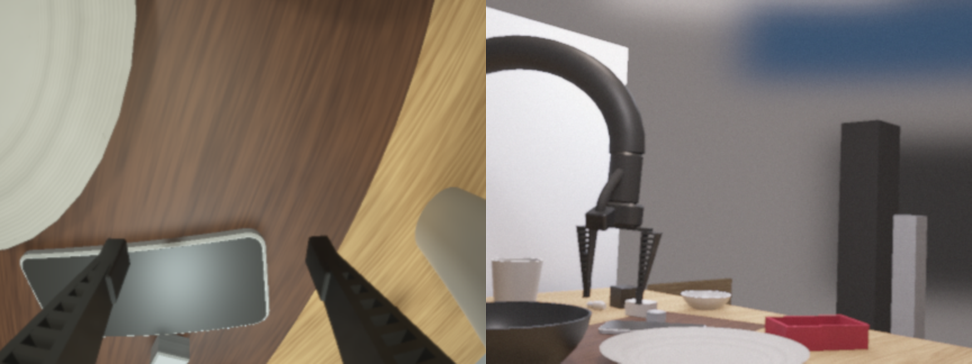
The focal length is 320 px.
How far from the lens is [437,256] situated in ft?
0.574

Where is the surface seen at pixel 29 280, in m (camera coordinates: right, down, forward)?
(-0.137, 0.067, 0.171)

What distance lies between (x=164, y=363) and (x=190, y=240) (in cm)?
9.6

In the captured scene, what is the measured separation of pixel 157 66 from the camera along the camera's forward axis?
144mm

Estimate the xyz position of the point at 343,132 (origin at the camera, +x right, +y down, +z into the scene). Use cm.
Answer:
(5.5, -2.6, 17.0)

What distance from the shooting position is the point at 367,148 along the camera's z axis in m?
0.175

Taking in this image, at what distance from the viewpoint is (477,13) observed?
152 millimetres

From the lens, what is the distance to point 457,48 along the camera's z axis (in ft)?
0.525

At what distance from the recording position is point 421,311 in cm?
24.5

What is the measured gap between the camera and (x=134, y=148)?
6.20 inches

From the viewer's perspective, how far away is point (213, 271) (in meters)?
0.183

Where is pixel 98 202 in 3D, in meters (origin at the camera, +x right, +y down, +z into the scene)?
(-0.079, 0.012, 0.166)

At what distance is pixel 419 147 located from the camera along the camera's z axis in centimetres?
18.1
